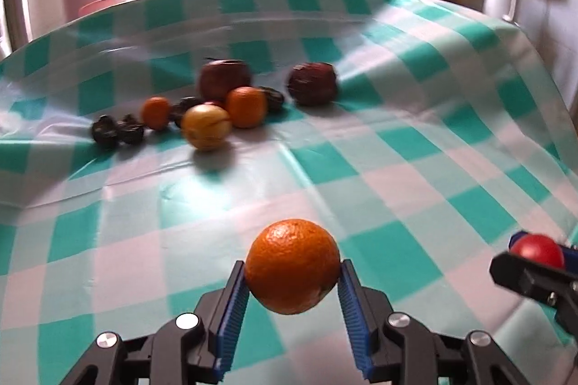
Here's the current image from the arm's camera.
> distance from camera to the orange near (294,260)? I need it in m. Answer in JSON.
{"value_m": 0.098}
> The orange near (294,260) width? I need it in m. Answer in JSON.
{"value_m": 0.038}
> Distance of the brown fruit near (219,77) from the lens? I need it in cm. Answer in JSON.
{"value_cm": 28.3}
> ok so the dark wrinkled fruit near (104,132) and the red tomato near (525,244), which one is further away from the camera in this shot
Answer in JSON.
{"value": "dark wrinkled fruit"}
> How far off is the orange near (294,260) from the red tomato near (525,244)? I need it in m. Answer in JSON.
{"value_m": 0.119}
